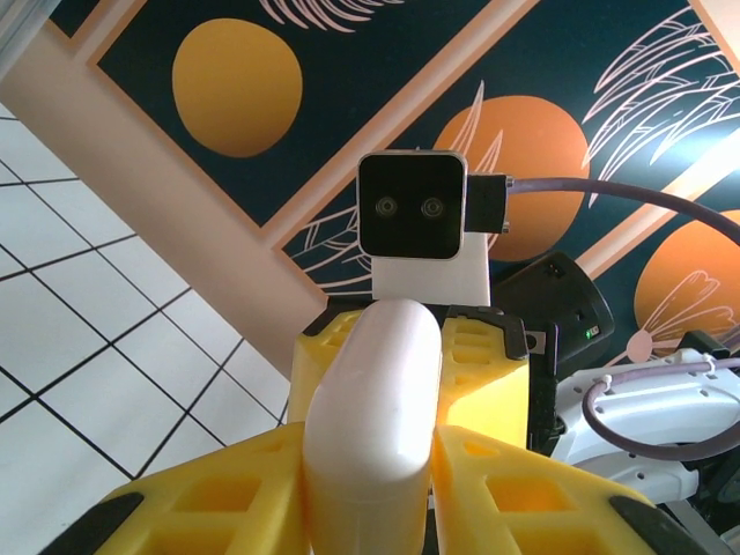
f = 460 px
Prompt: How distant is the surface at 421,182 from the surface at 297,394? A rough figure will do.
Response: 9 cm or so.

Prompt: How distant is the surface at 679,183 from the surface at 71,45? A rough figure will do.
Response: 85 cm or so.

Prompt: How distant is the surface at 681,356 from the surface at 72,423? A rough figure will do.
Response: 49 cm or so.

Prompt: Compare the surface at 421,182 with the surface at 717,96: which one is closer to the camera?
Response: The surface at 421,182, by the look of it.

